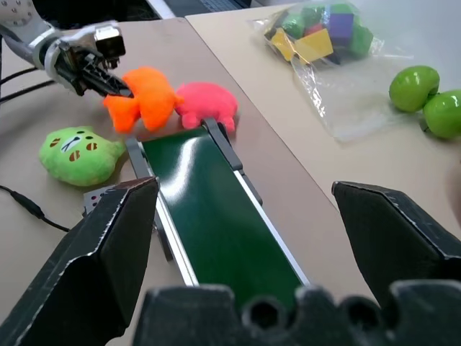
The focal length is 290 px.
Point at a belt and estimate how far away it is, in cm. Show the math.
Position in the image: (209, 217)
Edges: (169, 250), (261, 199)
Size in the image = √((261 - 169)² + (250 - 199)²) = 105 px
True size ≈ 11.0 cm
Distance = focal length · true size / size in the image = 290 · 11.0 / 105 = 30.4 cm
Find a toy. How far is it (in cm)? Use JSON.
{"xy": [148, 97], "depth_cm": 36.9}
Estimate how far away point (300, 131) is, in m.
0.459
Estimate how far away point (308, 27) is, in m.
0.554
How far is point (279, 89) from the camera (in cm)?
52.6
